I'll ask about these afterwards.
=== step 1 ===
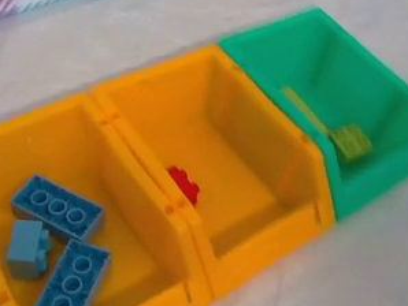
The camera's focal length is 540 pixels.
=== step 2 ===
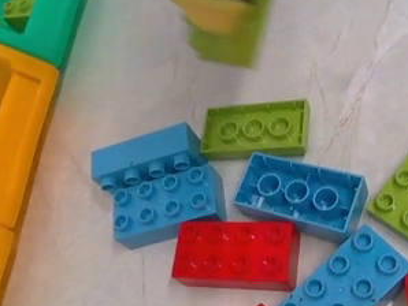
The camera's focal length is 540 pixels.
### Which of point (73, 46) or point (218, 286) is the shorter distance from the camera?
Point (218, 286) is closer to the camera.

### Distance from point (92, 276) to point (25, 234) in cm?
Close to 6.6 cm.

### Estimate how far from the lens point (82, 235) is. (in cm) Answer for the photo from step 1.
Roughly 39.7 cm.

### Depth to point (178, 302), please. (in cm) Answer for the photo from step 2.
I'd estimate 29.6 cm.

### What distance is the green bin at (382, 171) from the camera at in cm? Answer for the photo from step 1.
Roughly 44.6 cm from the viewpoint.

